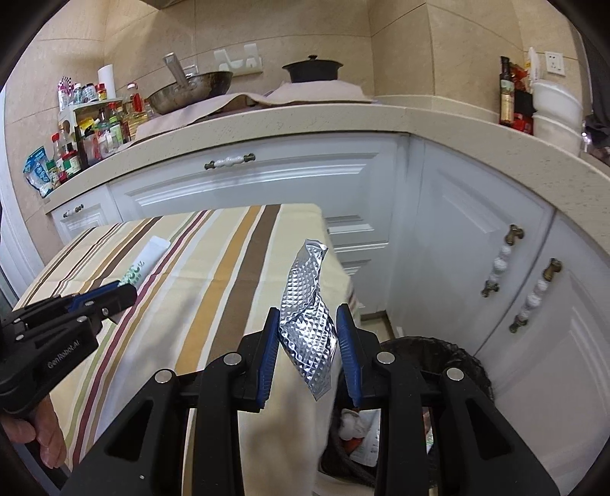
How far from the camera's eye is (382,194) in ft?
1.853

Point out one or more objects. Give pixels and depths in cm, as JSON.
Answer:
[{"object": "crinkled silver foil wrapper", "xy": [309, 317], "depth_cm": 11.5}, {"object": "tube", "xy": [145, 263], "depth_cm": 16.2}, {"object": "black-lined trash bin", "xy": [450, 362], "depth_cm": 33.0}]

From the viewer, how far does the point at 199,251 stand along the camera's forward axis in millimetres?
325

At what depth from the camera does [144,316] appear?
22.1 cm

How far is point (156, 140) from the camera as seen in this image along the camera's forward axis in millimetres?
407

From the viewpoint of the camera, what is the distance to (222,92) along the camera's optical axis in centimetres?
60.2

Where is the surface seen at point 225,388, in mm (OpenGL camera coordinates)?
(-26, -41, -62)

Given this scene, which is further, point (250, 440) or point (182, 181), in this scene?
point (182, 181)

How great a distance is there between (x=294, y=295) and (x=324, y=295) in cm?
12.2

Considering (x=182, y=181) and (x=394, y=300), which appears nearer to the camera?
(x=182, y=181)

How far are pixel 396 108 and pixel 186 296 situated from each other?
52.8 cm

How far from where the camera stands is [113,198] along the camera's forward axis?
484 mm

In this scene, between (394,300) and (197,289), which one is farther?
(394,300)

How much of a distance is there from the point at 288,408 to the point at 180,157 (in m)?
0.540

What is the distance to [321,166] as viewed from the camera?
0.511 meters

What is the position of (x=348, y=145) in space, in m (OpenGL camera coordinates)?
(0.090, 0.250, -0.479)

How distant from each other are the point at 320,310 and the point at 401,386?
0.062m

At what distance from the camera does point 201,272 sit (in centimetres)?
28.3
